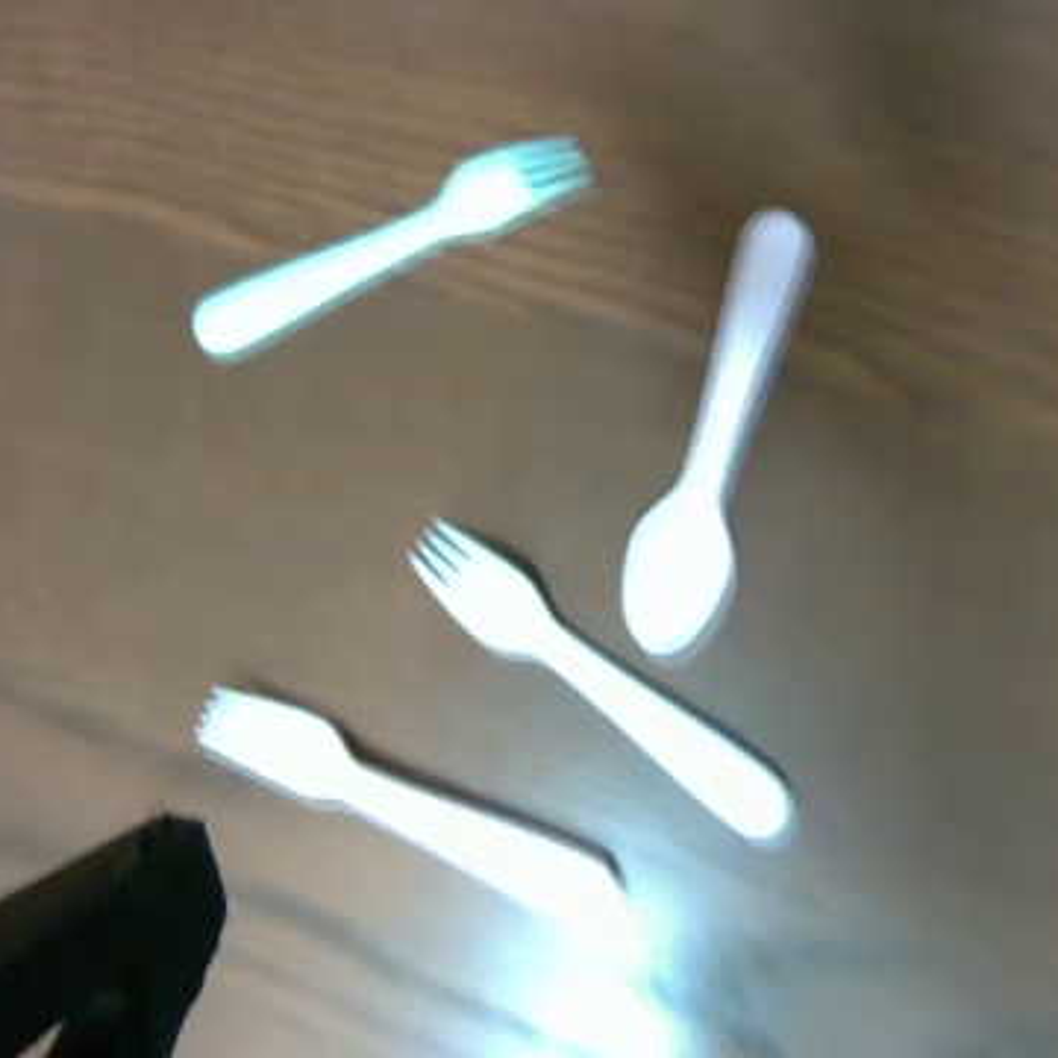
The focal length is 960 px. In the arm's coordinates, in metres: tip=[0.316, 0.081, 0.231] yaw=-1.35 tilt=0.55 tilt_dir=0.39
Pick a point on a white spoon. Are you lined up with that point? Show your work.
White spoon: at (680, 556)
Going straight down, the gripper lands at: (697, 684)
Offset right in the picture ≈ -0.006 m
Offset up in the picture ≈ 0.044 m
Picture right, in the arm's axes = (cos(yaw), sin(yaw)) = (cos(-1.35), sin(-1.35)) = (0.219, -0.976)
Picture up, in the arm's axes = (-sin(yaw), cos(yaw)) = (0.976, 0.219)
Move = offset right × picture right + offset up × picture up = -0.006 × (0.219, -0.976) + 0.044 × (0.976, 0.219) = (0.042, 0.015) m
Goal = tip + move = (0.316, 0.081) + (0.042, 0.015) = (0.358, 0.096) m
Distance to move = √(0.042² + 0.015²) = 0.045 m
Lined up (within 0.02 m)? 0.045 ≥ 0.02, so no
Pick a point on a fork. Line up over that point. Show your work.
Fork: at (518, 177)
Going straight down, the gripper lands at: (697, 684)
Offset right in the picture ≈ -0.067 m
Offset up in the picture ≈ 0.185 m
Picture right, in the arm's axes = (cos(yaw), sin(yaw)) = (cos(-1.35), sin(-1.35)) = (0.219, -0.976)
Picture up, in the arm's axes = (-sin(yaw), cos(yaw)) = (0.976, 0.219)
Move = offset right × picture right + offset up × picture up = -0.067 × (0.219, -0.976) + 0.185 × (0.976, 0.219) = (0.166, 0.106) m
Goal = tip + move = (0.316, 0.081) + (0.166, 0.106) = (0.482, 0.187) m
Distance to move = √(0.166² + 0.106²) = 0.197 m
Lined up already (within 0.02 m)? 0.197 ≥ 0.02, so no
